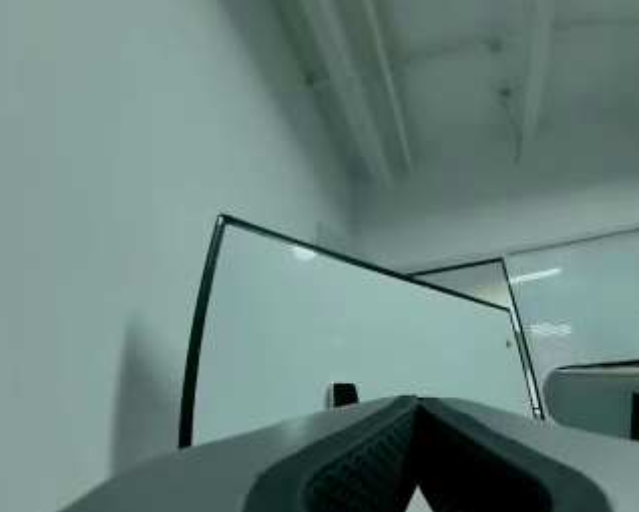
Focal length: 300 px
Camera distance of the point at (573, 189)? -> Approx. 6.5 ft
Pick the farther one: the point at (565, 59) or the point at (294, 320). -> The point at (565, 59)
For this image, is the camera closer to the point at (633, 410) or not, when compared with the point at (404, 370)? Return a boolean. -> True
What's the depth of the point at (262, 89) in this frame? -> Approx. 5.0 ft
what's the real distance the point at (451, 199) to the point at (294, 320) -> Approx. 7.6 ft
